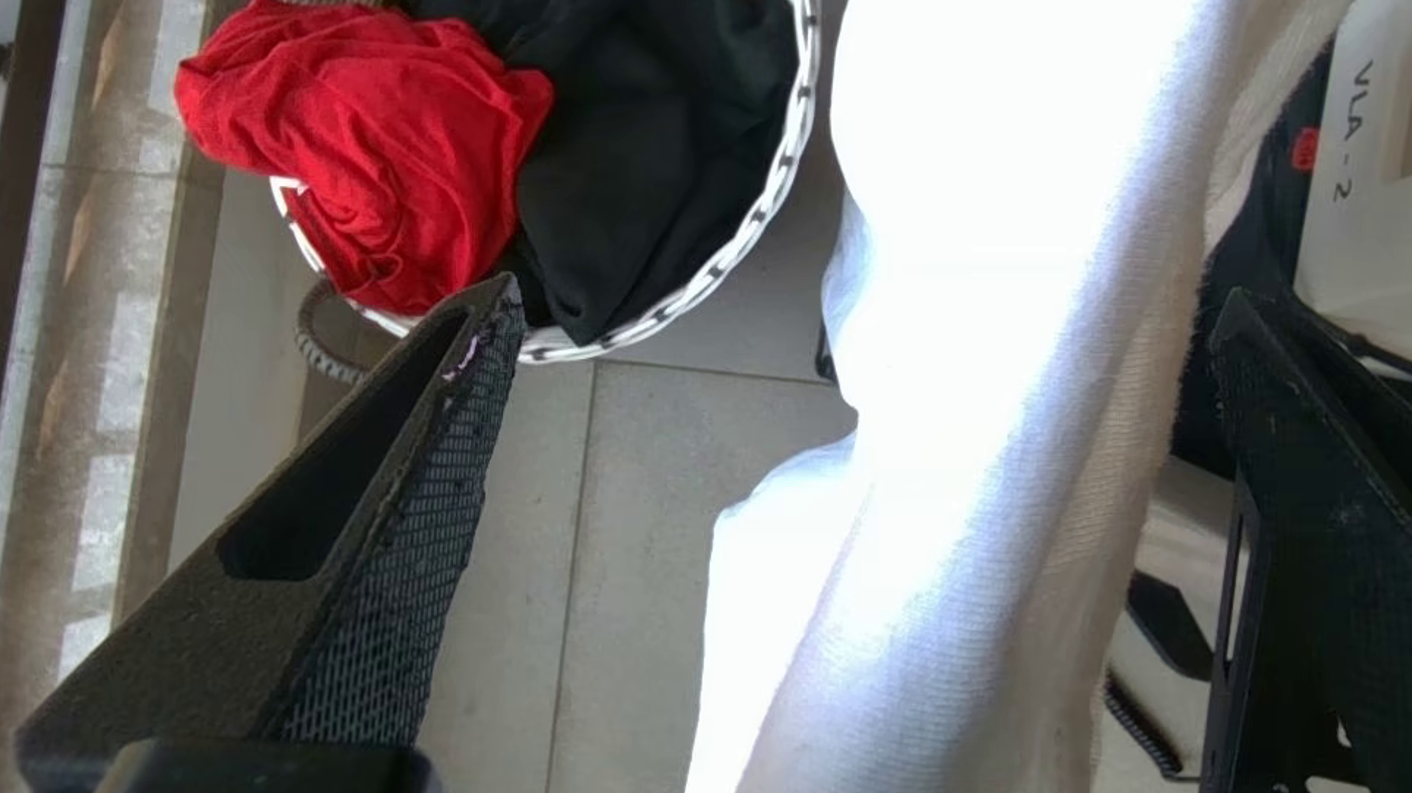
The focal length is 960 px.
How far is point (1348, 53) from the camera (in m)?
0.441
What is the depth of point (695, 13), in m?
0.635
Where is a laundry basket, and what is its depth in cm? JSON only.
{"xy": [786, 107], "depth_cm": 62.4}
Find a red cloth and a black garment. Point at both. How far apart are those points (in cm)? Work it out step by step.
Red cloth: pixel (358, 134), depth ~ 57.7 cm
Black garment: pixel (640, 76), depth ~ 63.1 cm
Gap in the image plane ~ 17.0 cm
Depth gap = 63.1 - 57.7 = 5.4 cm
Straight-line distance = sqrt(gap in the image plane**2 + depth gap**2) = sqrt(17.0**2 + 5.4**2) = 17.8 cm
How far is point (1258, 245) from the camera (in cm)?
47.6
